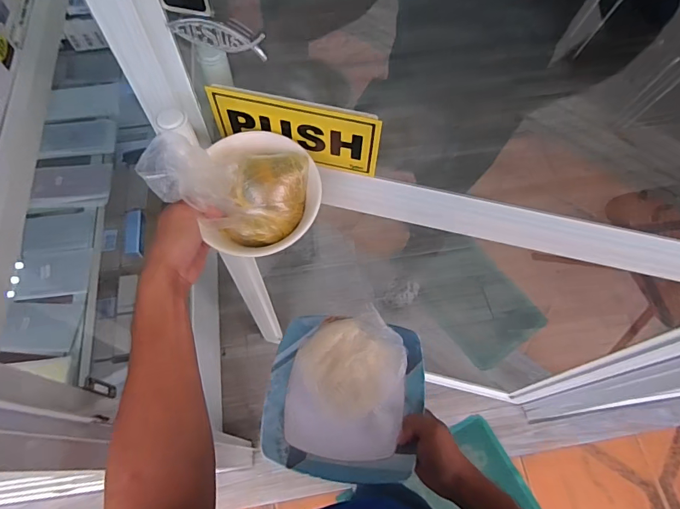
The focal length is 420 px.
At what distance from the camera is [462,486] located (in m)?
0.492

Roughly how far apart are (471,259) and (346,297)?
0.489 metres

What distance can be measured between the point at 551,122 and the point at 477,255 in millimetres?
808

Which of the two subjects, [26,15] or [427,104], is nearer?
[26,15]

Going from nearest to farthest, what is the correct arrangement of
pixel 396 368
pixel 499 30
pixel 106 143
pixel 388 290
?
pixel 396 368 → pixel 106 143 → pixel 388 290 → pixel 499 30

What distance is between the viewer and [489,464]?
1336mm

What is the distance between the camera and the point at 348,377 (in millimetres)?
547

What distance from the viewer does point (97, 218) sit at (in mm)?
797

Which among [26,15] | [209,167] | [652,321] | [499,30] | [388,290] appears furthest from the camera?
[499,30]

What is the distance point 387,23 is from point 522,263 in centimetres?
129.6

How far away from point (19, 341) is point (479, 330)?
128.0 cm

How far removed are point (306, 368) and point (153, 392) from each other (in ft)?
0.719

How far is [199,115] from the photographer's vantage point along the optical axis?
513mm

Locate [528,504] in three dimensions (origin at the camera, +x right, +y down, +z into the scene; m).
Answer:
(0.567, 0.754, 1.264)

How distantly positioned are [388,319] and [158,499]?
1245mm

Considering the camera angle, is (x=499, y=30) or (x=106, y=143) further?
(x=499, y=30)

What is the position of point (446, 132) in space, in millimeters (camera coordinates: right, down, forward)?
(525, -598, 2063)

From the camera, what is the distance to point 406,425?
20.79 inches

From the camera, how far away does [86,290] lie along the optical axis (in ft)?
2.396

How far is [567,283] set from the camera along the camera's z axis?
5.496ft

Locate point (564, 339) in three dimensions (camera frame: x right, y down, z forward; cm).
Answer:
(80.0, 30.3, 149.5)

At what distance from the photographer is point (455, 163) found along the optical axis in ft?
6.689
